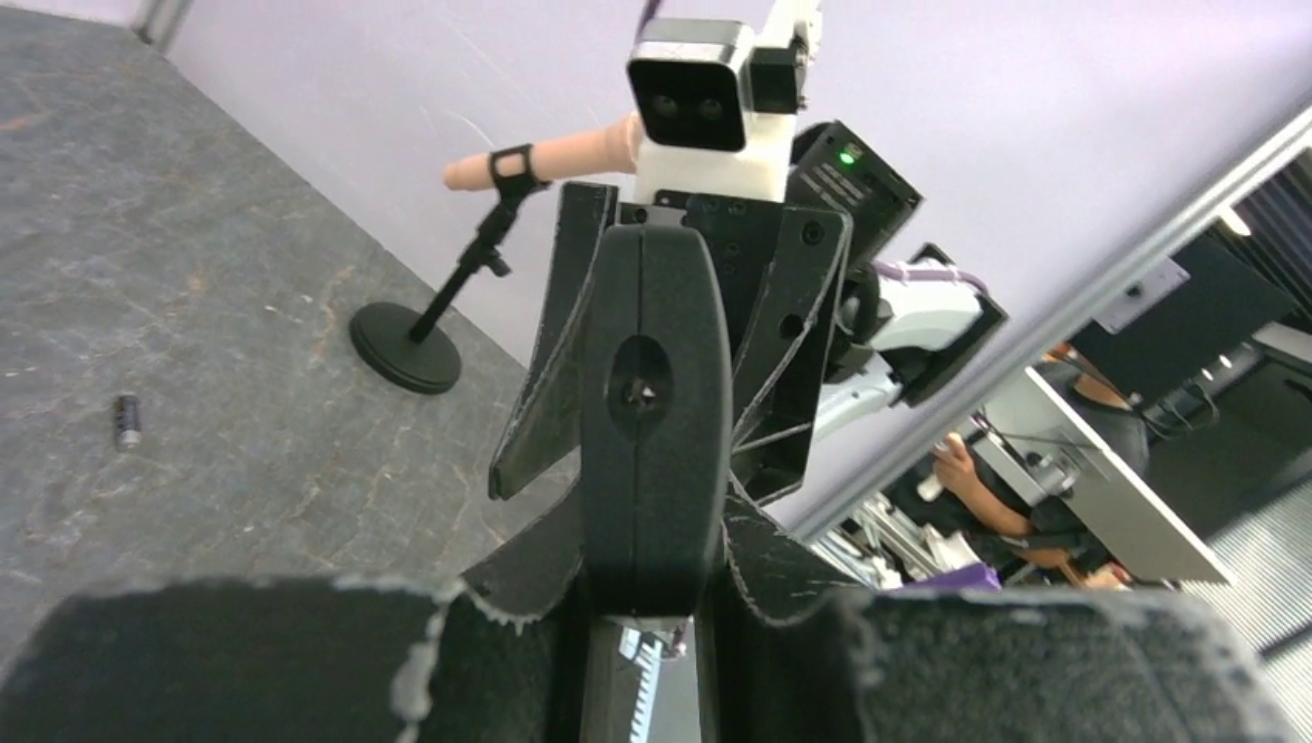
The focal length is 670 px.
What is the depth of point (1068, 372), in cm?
95.3
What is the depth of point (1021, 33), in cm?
70.5
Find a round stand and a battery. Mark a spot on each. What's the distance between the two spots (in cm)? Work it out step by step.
Round stand: at (416, 364), depth: about 64.0 cm
Battery: at (124, 406), depth: about 40.9 cm
Offset across the image: about 10.1 cm
Depth offset = 64.0 - 40.9 = 23.1 cm
Distance = sqrt(offset across the image^2 + depth offset^2) = sqrt(10.1^2 + 23.1^2) = 25.2 cm
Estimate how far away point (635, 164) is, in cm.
52.5
